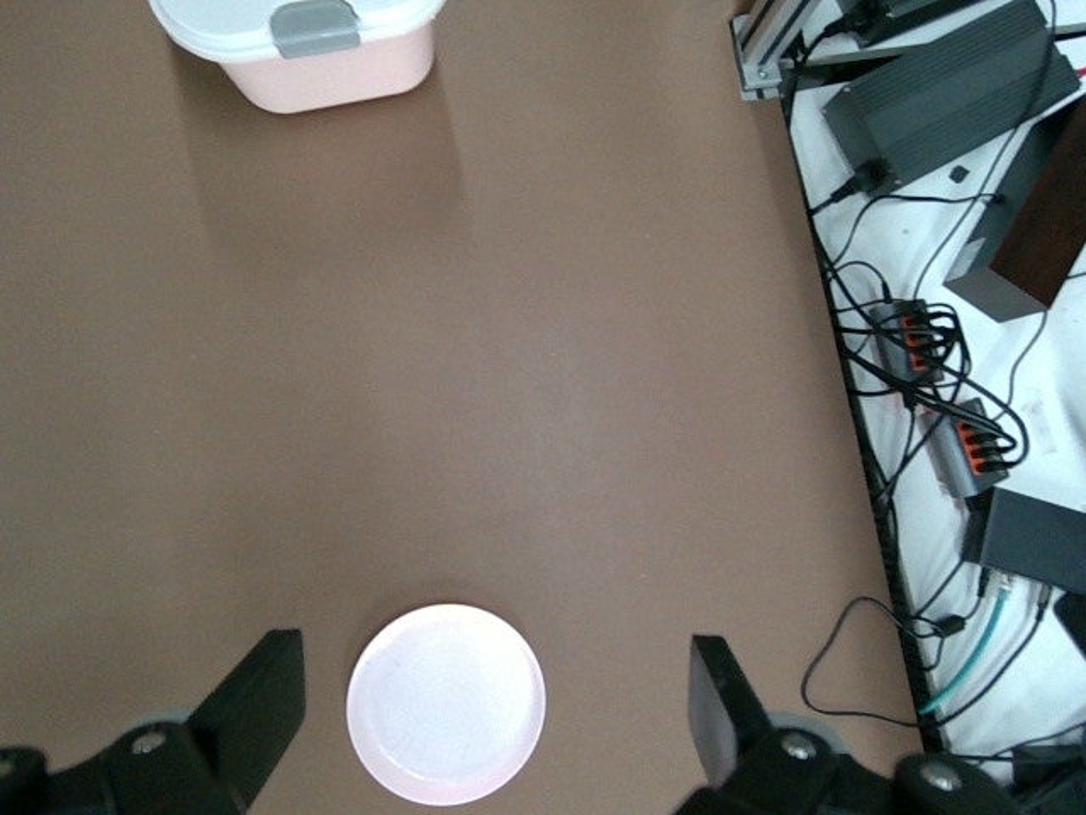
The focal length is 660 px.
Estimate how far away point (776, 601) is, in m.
0.675
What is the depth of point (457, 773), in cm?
62.5
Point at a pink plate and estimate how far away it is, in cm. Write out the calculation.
Position in the image: (447, 703)
Edge pixels: (347, 705), (545, 705)
Size in pixels = 545 - 347 = 198 px
True size ≈ 18.8 cm
Distance from the camera = focal length · true size / size in pixels = 660 · 18.8 / 198 = 62.7 cm
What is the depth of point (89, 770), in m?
0.105
